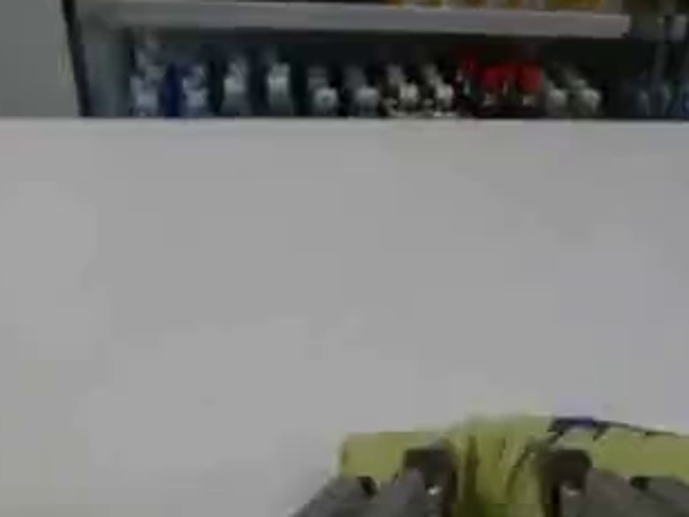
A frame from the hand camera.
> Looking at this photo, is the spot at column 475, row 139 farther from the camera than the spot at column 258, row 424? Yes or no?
yes
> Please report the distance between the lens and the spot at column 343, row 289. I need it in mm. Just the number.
375
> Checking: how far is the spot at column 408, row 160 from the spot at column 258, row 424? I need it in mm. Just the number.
272
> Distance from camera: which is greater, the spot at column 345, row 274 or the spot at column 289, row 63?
spot at column 289, row 63
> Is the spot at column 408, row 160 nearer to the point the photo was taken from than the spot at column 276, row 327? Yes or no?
no
